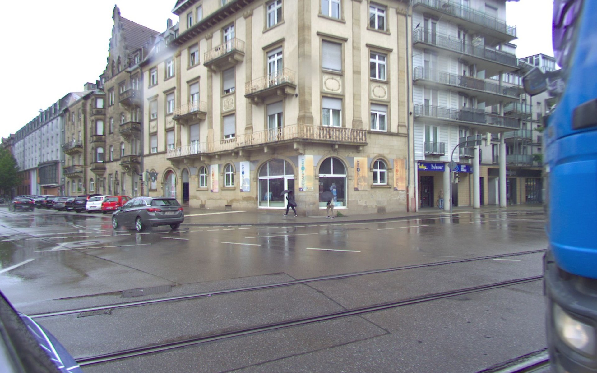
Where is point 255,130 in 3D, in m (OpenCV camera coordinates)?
(-2.83, -3.92, 22.59)

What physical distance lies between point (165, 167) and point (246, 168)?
40.2 ft

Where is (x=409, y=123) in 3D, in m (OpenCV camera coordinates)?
(8.53, -4.47, 22.91)

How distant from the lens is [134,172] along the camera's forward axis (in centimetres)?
3464

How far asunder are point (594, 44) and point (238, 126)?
23.3 m

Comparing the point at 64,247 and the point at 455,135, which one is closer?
the point at 64,247

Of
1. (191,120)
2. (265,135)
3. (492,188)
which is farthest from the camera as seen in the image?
(492,188)

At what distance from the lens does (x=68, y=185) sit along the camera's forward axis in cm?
5354

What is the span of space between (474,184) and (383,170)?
8.60 metres

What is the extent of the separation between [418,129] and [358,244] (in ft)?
33.0

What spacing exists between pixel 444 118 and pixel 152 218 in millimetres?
22818

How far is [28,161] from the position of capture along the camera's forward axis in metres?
75.2

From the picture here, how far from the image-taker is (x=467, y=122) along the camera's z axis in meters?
25.4

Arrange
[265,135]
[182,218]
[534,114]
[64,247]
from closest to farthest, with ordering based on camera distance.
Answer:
1. [64,247]
2. [182,218]
3. [265,135]
4. [534,114]

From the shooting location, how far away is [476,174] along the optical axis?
2699 centimetres

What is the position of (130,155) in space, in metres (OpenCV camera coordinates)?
(-19.26, -3.47, 36.56)

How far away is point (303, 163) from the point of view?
767 inches

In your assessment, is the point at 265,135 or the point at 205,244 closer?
the point at 265,135

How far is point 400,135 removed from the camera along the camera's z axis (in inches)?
890

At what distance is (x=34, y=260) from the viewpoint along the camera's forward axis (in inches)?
297

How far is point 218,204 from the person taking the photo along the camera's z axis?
82.9 ft

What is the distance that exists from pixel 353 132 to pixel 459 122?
1054 centimetres

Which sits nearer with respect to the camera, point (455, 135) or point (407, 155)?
point (407, 155)
